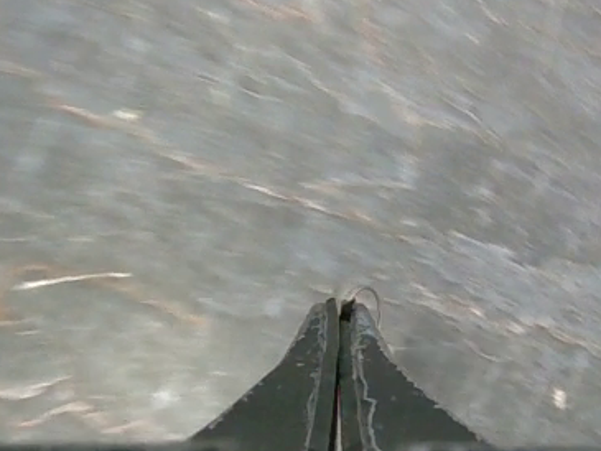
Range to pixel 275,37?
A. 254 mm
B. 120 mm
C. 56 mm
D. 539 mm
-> A.
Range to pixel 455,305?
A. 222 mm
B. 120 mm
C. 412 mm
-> A.
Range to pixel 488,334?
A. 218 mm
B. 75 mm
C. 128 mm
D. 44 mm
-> A.
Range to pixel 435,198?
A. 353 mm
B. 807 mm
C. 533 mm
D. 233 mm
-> D.
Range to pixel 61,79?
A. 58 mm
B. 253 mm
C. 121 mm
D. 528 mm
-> B.
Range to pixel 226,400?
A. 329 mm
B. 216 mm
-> B.
